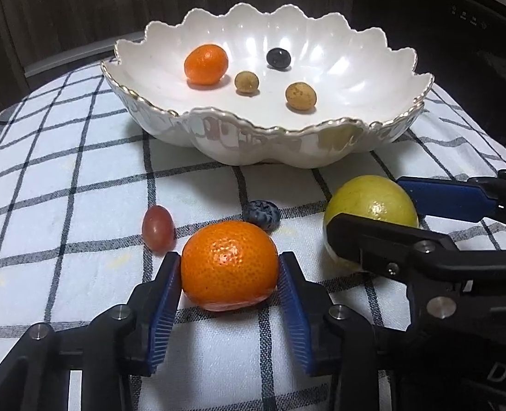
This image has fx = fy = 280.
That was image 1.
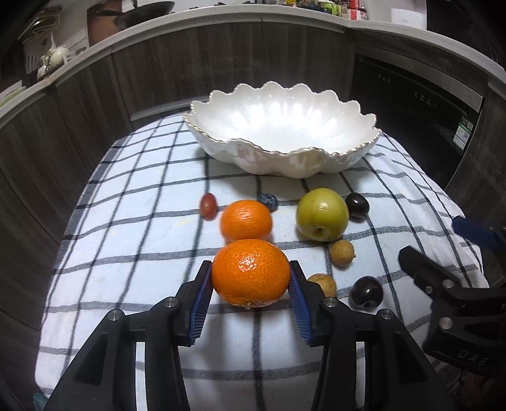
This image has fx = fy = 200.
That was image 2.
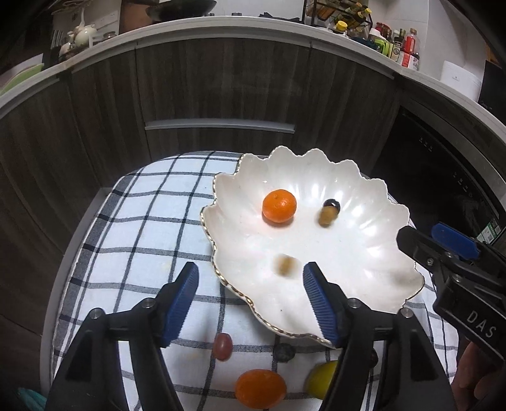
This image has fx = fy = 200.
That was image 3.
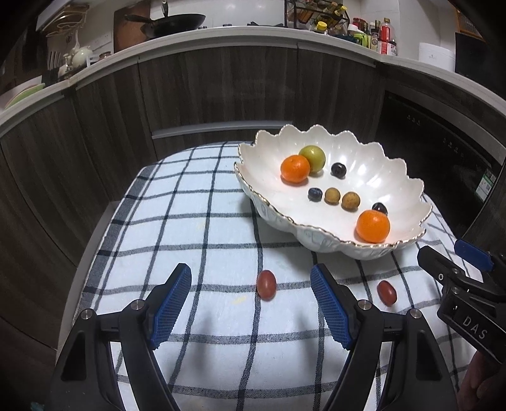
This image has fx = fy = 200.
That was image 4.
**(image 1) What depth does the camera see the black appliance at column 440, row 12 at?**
404 mm

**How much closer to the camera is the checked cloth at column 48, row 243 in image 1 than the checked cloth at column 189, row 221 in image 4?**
95 mm

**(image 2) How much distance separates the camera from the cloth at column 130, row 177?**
251 mm

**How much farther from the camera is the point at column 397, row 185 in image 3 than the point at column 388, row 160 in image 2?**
332 mm

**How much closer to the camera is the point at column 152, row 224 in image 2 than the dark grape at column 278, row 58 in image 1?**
90 mm

